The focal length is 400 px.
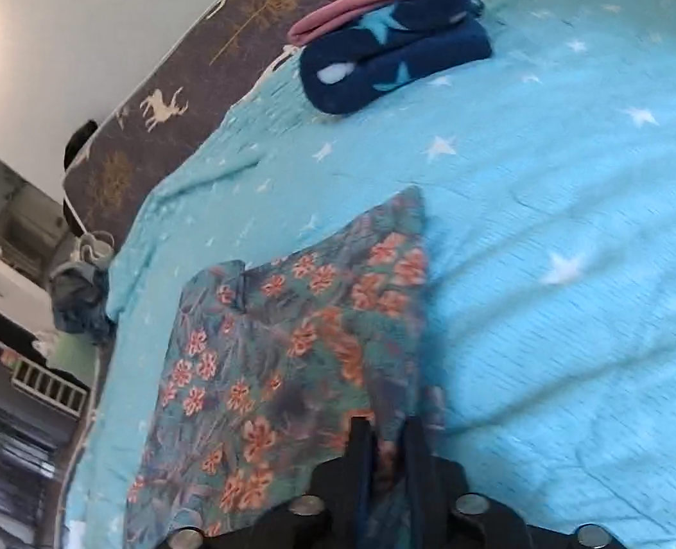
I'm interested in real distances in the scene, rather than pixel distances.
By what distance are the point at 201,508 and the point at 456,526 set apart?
13.9 cm

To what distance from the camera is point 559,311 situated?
0.14 m

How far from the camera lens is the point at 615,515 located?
8.3 centimetres

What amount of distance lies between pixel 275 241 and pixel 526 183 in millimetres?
210

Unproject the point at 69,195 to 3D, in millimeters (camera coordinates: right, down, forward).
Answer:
(-1174, -381, 1420)

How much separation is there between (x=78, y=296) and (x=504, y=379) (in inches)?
58.97

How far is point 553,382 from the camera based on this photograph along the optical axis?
0.407 feet

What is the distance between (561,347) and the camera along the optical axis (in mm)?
131

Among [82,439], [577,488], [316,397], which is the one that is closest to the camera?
[577,488]

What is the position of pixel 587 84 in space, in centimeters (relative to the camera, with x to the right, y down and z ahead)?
(18.5, -15.7, 23.9)

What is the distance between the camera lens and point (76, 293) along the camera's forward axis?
1231mm

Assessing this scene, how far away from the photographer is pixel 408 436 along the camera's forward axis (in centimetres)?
10.7

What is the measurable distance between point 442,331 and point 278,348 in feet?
0.27

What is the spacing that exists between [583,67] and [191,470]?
411mm

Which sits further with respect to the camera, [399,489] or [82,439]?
[82,439]

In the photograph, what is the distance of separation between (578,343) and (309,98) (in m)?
0.38

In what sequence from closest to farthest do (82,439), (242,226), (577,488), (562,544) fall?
(562,544) → (577,488) → (242,226) → (82,439)

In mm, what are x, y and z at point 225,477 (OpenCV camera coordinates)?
(-54, 89, 158)

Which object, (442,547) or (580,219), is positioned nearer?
(442,547)

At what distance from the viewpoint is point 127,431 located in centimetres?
36.8

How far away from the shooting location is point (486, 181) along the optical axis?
0.21m

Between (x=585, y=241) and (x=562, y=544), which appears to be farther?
(x=585, y=241)

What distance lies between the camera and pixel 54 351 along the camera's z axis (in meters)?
1.23
